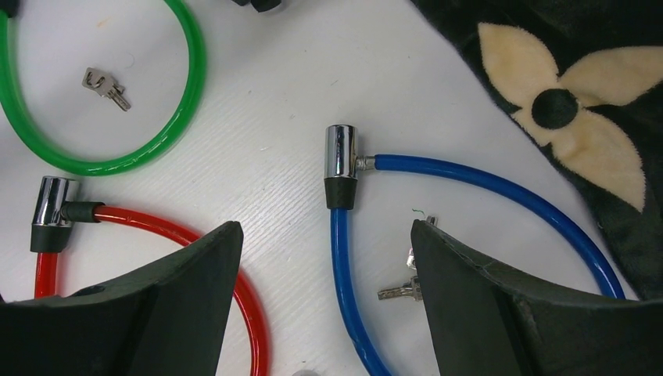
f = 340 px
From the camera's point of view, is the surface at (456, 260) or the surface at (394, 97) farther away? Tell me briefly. Probably the surface at (394, 97).
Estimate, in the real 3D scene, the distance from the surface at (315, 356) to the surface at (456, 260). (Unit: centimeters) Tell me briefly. Best guess: 18.1 centimeters.
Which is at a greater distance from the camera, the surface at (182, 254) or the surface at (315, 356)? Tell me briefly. It's the surface at (315, 356).
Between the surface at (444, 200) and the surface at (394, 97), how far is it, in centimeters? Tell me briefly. Around 8.9 centimeters, point to point.
